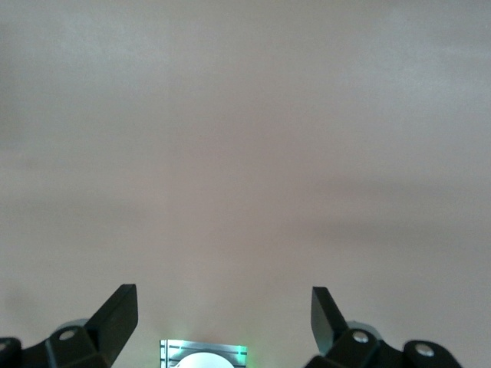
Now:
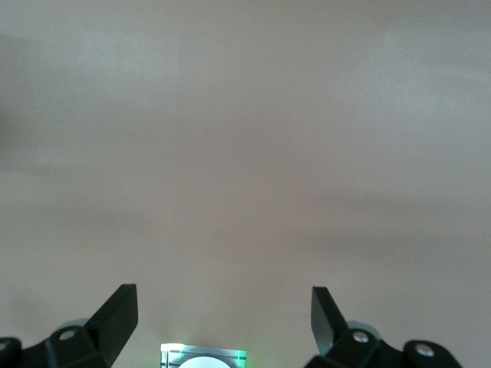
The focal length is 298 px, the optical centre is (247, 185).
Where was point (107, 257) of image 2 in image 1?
[101, 254]
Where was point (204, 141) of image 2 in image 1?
[198, 131]
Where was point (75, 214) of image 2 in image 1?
[66, 209]
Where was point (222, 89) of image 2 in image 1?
[216, 75]
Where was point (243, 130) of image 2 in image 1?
[239, 119]
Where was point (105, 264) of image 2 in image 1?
[99, 260]
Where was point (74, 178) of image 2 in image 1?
[64, 172]
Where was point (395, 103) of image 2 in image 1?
[402, 87]
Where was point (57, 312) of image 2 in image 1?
[53, 309]
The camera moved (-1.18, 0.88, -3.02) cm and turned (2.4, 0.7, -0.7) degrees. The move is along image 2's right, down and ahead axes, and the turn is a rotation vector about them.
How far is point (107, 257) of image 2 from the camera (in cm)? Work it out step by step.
Match in image 1: (101, 254)
Lens distortion: small
Without the rotation = (101, 254) rotated by (-2.4, -0.7, 0.7) degrees = (94, 266)
Parallax in x = 94 - 107 = -13 px
Pixels from centre = 94 - 247 = -153 px
Depth = (focal length * move right - pixels from centre * move ahead) / parallax = (298 * (-1.18) - (-153) * (-3.02)) / (-13) = (-351.64 - 462.06) / (-13) = -813.7 / (-13) = 62.6 cm
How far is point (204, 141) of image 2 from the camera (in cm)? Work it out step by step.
Match in image 1: (198, 131)
Lens distortion: small
Without the rotation = (198, 131) rotated by (-2.4, -0.7, 0.7) degrees = (195, 143)
Parallax in x = 195 - 204 = -9 px, too small to triangulate
Depth ≈ 55.8 cm
